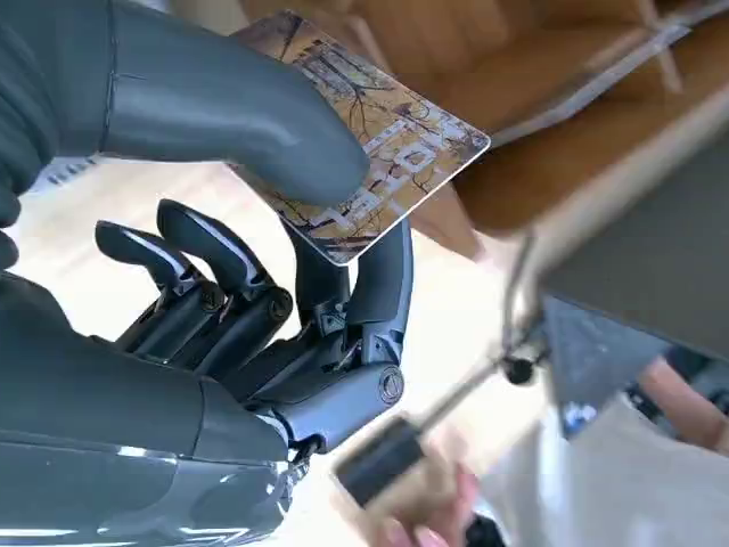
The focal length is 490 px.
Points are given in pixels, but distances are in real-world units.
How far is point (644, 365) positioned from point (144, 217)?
669mm

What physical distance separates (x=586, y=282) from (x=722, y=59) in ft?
0.66

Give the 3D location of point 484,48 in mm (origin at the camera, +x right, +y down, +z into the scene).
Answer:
(54, -101, 223)

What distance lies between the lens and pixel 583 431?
651mm

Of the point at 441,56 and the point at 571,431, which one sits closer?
the point at 441,56

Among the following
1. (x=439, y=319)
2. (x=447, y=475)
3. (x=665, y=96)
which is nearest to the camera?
(x=665, y=96)

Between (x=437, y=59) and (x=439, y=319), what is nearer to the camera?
(x=437, y=59)

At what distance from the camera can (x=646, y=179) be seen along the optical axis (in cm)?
42.9

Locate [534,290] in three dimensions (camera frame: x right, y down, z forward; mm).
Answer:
(161, 16, 469)

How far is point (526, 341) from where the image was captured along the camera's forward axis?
484 mm

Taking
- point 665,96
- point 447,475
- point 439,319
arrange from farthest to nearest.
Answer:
point 447,475 > point 439,319 > point 665,96

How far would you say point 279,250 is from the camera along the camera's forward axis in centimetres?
28.9

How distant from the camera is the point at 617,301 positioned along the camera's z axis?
35.4cm

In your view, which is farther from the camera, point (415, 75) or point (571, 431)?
point (571, 431)

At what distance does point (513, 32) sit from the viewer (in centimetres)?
22.4

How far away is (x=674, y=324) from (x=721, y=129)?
24.0cm

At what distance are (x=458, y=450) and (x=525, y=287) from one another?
0.20 meters

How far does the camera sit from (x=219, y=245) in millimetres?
147

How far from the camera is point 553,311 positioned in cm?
45.4

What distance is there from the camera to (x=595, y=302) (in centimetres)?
36.7

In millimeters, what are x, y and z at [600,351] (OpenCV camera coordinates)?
(269, 89, 562)

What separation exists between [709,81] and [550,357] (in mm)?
348

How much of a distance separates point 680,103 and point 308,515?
409 mm
